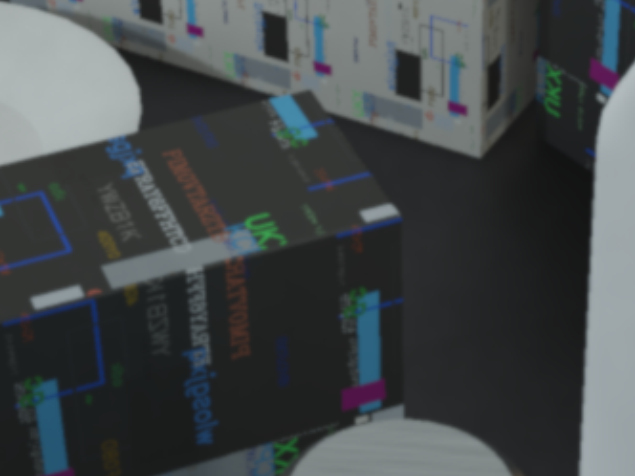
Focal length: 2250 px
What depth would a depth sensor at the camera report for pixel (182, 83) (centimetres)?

It's roughly 79.8 centimeters from the lens.

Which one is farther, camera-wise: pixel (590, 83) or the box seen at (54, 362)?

Pixel (590, 83) is further.

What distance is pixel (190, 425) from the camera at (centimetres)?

The camera is 58.3 centimeters from pixel (190, 425).

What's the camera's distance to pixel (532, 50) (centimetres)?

About 76.9 centimeters from the camera.

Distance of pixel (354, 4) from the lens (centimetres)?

I'd say 74.6 centimeters.

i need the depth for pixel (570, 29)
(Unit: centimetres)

72.5 centimeters, roughly.

